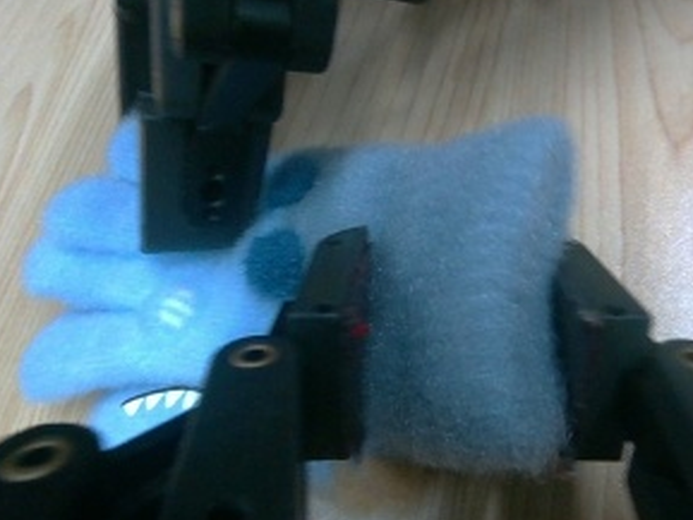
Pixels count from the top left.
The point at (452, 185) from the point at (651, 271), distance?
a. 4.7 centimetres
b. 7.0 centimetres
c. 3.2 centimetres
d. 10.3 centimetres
a
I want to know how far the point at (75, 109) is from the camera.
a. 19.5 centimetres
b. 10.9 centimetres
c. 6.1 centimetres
a
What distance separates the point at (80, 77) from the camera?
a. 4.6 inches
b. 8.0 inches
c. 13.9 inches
b
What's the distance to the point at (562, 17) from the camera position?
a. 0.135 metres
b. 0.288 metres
a
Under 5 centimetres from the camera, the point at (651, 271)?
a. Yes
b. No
b
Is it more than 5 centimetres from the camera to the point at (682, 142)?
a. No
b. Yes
b
